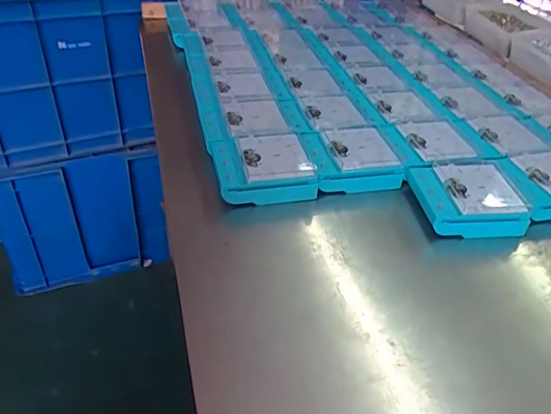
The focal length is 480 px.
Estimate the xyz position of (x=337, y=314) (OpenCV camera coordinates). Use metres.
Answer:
(0.057, 0.098, 0.440)

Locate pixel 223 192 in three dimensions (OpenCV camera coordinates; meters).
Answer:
(-0.059, -0.016, 0.549)

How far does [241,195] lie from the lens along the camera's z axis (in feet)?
1.821

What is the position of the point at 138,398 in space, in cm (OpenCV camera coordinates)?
(-35.6, 49.9, 127.7)

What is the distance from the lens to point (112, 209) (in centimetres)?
139.7

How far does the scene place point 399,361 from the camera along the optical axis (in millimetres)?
405

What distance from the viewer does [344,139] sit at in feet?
2.072

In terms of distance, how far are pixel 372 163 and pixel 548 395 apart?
0.307 meters

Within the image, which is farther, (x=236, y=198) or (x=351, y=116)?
(x=351, y=116)

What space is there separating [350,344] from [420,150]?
30.4 centimetres

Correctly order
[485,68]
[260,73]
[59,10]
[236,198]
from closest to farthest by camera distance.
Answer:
1. [236,198]
2. [260,73]
3. [485,68]
4. [59,10]

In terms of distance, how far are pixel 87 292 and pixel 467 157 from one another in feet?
3.977

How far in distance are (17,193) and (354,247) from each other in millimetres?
1027

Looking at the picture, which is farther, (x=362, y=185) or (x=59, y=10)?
(x=59, y=10)

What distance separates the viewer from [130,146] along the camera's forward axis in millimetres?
1304

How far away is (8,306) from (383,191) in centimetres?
124.6

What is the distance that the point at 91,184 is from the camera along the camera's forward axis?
1.331 m

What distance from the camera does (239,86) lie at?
0.738 metres

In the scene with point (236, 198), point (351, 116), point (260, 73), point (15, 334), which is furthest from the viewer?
point (15, 334)

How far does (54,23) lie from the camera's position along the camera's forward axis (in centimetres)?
102.9

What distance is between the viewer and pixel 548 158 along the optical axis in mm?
609

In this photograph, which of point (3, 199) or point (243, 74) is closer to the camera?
point (243, 74)

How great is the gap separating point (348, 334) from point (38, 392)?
1.153 metres
